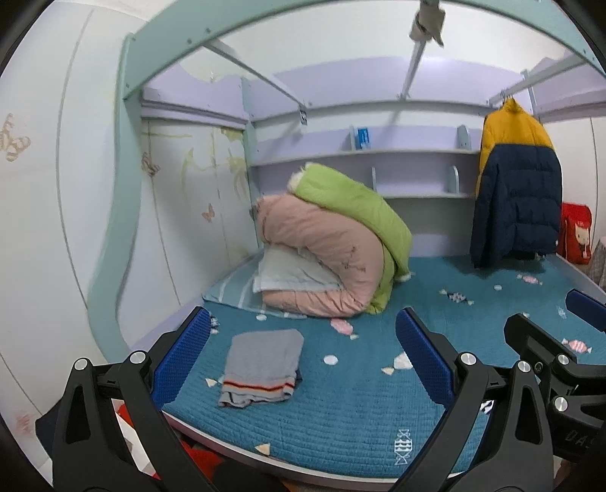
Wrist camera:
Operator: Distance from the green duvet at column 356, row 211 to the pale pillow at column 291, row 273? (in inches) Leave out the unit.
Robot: 13.4
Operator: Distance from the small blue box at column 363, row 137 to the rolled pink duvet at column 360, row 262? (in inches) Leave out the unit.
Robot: 28.1
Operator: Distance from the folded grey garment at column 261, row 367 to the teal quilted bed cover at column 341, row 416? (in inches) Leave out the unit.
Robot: 10.0
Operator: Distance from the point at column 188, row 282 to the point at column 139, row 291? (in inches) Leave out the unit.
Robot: 10.4
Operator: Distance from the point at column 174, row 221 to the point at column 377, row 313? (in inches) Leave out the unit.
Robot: 34.9
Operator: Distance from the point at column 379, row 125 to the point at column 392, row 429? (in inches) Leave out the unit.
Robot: 53.3
